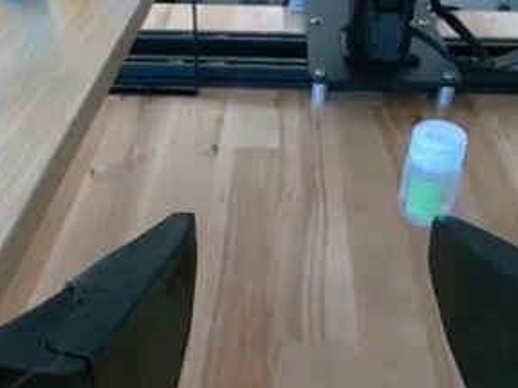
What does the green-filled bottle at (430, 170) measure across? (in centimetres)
3.1
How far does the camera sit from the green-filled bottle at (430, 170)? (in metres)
0.341
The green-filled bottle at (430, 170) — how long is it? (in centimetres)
6.8
